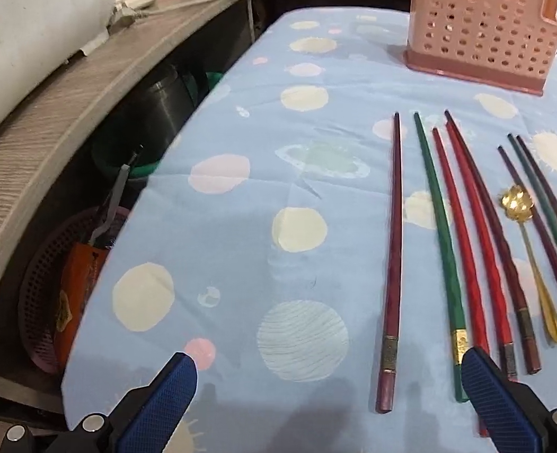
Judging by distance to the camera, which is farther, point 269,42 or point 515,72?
point 269,42

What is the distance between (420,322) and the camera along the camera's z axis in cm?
16.0

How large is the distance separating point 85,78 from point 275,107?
0.206m

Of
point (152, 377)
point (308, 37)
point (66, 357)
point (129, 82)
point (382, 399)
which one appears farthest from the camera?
point (308, 37)

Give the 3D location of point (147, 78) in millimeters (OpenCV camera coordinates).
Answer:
(-233, -256, 491)

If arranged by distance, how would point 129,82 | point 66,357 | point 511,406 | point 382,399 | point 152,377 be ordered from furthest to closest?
point 66,357 > point 129,82 > point 152,377 > point 382,399 > point 511,406

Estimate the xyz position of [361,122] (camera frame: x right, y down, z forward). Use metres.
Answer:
(0.069, -0.091, 0.266)

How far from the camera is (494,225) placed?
7.38 inches

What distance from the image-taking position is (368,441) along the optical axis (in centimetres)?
12.8

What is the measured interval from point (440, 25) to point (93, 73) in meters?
0.364

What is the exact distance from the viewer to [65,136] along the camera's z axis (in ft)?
0.669

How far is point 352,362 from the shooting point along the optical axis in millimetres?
154

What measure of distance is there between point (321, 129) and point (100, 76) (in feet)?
0.735

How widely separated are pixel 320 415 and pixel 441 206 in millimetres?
154

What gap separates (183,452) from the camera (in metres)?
0.135

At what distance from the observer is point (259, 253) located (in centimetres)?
20.0

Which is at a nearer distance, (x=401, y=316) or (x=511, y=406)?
(x=511, y=406)

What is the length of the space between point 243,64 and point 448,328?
0.356 metres

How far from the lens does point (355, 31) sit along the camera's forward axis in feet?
1.335

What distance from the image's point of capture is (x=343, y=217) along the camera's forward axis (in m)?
0.209

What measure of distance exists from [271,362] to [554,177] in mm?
277

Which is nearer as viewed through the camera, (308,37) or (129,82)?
(129,82)

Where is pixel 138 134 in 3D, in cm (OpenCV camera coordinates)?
(-24.6, -16.1, 51.4)
